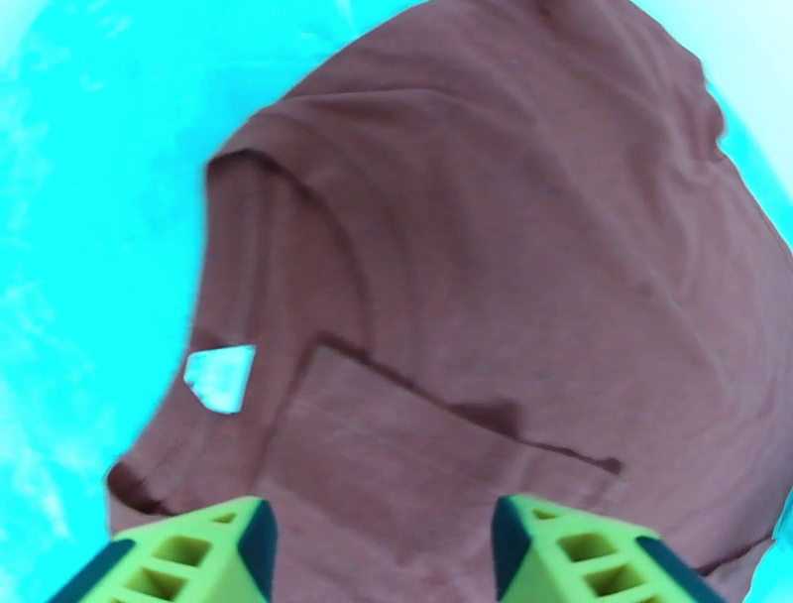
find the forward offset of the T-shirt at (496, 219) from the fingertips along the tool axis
roughly 116mm

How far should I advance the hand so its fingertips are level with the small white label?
roughly 69mm

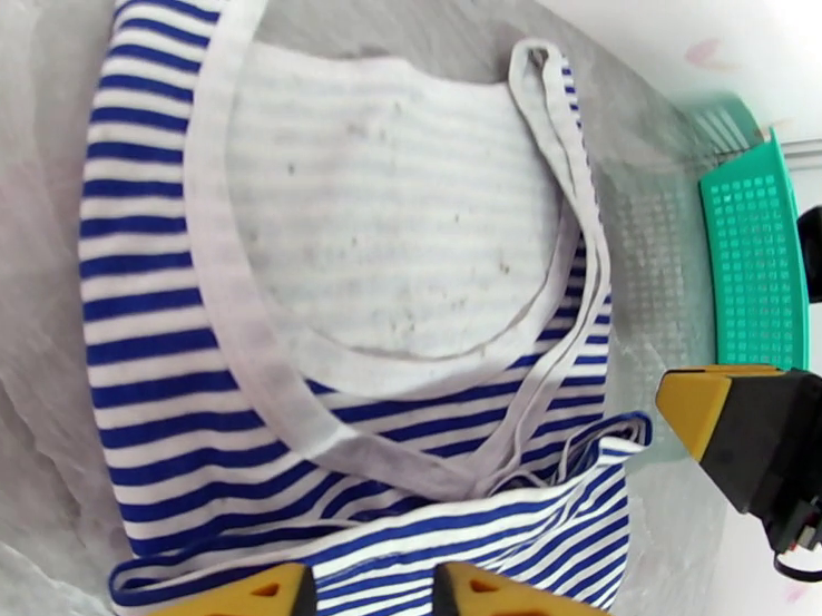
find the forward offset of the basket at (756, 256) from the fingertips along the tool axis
roughly 244mm

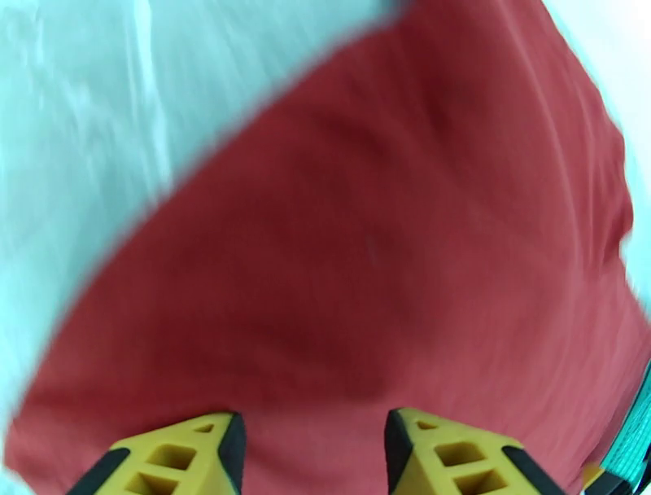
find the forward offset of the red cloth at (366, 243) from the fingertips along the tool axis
roughly 31mm

